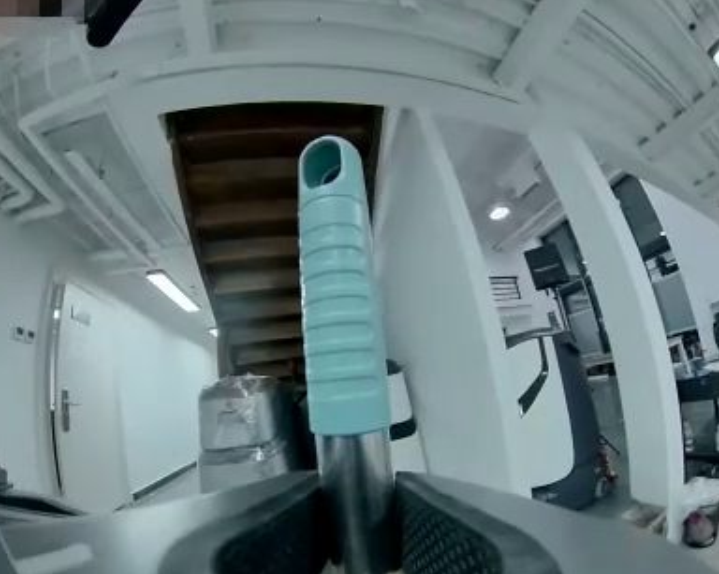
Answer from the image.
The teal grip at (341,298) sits 9 centimetres from the camera.
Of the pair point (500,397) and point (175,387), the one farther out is point (175,387).
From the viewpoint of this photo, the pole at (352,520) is 7 centimetres away.
